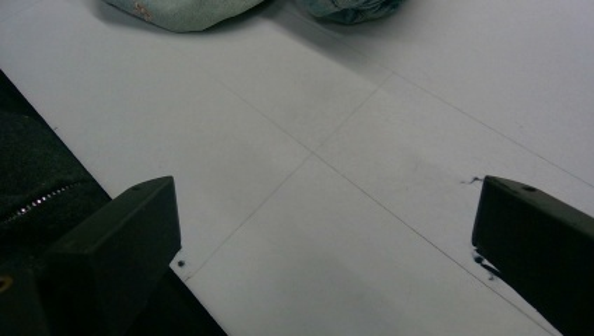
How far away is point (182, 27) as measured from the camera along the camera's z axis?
0.252 m

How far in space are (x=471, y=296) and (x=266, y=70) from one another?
0.655 ft

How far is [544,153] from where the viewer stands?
195 mm

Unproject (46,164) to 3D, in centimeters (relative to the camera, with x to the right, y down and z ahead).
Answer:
(-16.3, -0.2, 19.7)

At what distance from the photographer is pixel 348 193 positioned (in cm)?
19.0

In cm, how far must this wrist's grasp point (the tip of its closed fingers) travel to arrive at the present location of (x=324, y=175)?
8.4

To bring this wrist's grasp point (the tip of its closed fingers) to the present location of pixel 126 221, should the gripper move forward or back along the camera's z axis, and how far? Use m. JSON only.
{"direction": "back", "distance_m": 0.047}

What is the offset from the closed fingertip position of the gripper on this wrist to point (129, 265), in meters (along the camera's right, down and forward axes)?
(-0.046, 0.015, -0.045)

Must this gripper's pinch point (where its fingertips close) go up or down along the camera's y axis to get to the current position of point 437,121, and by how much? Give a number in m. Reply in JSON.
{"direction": "up", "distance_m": 0.039}

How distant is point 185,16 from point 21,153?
0.152m

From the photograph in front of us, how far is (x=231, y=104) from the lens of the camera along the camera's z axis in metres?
0.224

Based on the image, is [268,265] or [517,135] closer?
[268,265]

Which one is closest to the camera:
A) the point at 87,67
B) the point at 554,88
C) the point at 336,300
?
the point at 336,300

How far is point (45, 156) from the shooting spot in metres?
0.201

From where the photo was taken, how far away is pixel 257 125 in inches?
8.45

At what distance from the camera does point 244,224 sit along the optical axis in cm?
18.4

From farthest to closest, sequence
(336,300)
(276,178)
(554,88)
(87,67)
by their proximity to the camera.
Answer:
(87,67) > (554,88) > (276,178) > (336,300)

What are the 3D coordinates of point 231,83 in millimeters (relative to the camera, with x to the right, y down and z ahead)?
(-49, -64, 232)

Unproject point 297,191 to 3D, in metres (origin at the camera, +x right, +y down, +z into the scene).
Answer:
(0.001, 0.015, 0.192)

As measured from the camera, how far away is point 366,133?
0.208 metres

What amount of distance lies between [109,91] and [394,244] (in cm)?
23.2

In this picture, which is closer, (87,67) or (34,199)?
(34,199)

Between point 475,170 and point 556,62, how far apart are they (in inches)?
4.77

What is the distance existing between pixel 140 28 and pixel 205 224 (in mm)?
192

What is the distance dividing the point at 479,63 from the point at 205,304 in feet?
0.831

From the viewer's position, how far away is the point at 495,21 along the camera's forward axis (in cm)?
25.0

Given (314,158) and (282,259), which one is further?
(314,158)
